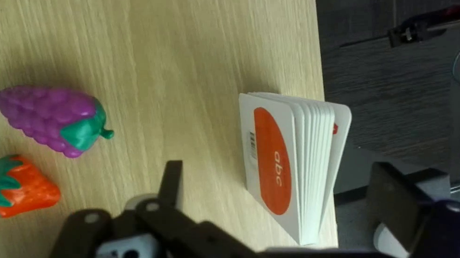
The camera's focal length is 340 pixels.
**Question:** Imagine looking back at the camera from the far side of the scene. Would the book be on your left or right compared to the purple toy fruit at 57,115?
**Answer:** left

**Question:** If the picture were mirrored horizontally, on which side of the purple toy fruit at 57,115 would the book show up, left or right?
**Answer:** left

